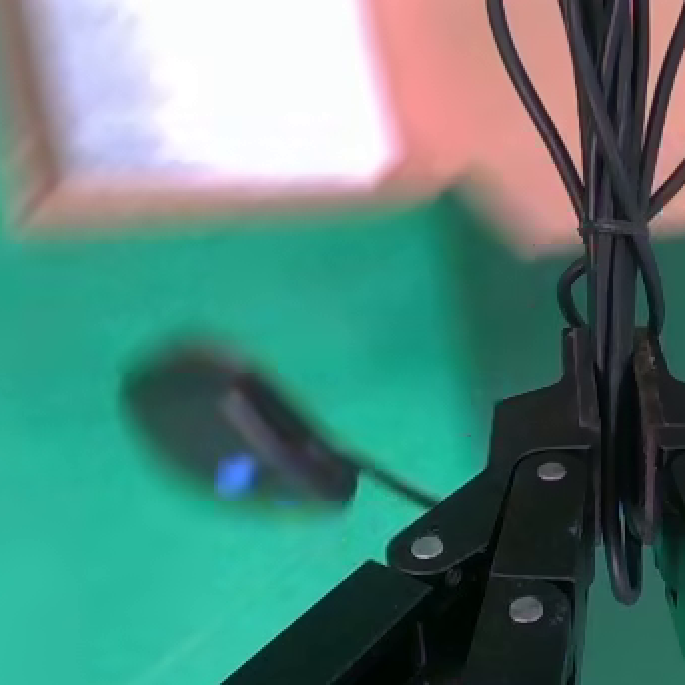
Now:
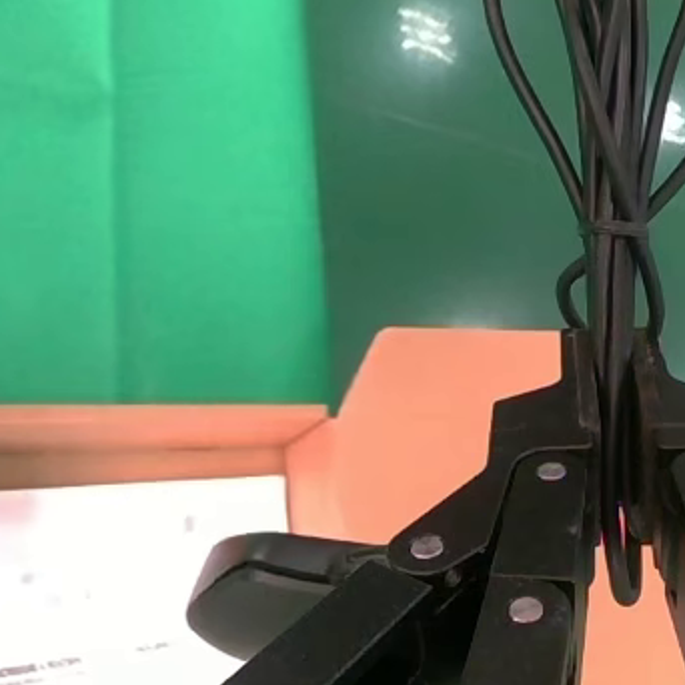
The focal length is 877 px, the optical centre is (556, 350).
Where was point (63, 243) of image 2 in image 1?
out of view
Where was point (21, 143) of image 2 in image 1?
out of view
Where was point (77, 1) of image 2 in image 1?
out of view
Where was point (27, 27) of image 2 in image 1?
out of view
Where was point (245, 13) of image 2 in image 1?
out of view
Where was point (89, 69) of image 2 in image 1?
out of view
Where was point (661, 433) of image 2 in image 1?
on the gripper
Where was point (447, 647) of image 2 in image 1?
on the gripper
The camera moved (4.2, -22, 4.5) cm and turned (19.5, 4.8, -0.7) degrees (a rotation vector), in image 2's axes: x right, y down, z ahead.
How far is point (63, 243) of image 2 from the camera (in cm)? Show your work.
Match in image 1: out of view, so can't triangulate
Depth by eye: about 42.3 cm
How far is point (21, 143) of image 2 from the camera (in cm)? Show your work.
Match in image 1: out of view, so can't triangulate
Depth by eye: about 42.5 cm
